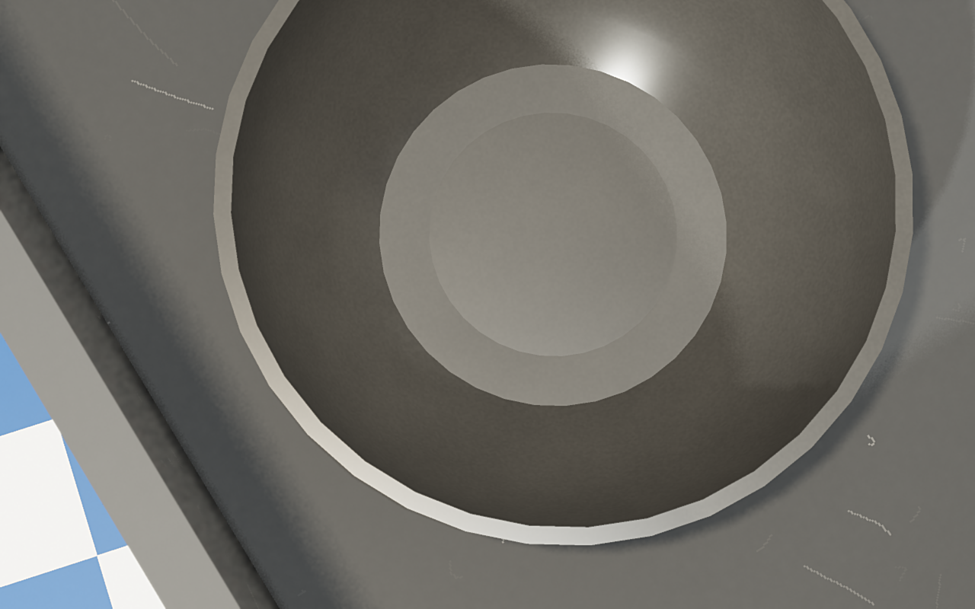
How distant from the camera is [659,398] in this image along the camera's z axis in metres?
0.425

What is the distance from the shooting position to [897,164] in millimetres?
399

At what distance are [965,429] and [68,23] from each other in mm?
187

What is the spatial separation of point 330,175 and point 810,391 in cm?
9.7

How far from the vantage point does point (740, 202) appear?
0.432m

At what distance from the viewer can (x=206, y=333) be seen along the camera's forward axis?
0.431 metres

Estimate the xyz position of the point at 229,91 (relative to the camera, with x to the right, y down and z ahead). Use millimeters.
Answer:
(-49, -41, 439)

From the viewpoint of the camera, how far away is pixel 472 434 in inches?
16.50

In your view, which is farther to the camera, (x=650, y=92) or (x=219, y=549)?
(x=650, y=92)

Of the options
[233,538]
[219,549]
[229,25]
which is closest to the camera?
[219,549]

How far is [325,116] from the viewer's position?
1.387ft

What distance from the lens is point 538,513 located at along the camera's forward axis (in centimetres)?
40.0

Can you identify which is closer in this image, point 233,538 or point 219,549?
point 219,549

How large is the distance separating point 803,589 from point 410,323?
88 millimetres

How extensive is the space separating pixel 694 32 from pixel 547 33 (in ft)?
0.091

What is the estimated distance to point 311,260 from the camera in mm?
420

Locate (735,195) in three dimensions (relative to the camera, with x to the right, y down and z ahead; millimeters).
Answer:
(47, -21, 432)

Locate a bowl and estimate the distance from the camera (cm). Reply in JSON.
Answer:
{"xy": [564, 247], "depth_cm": 43.2}
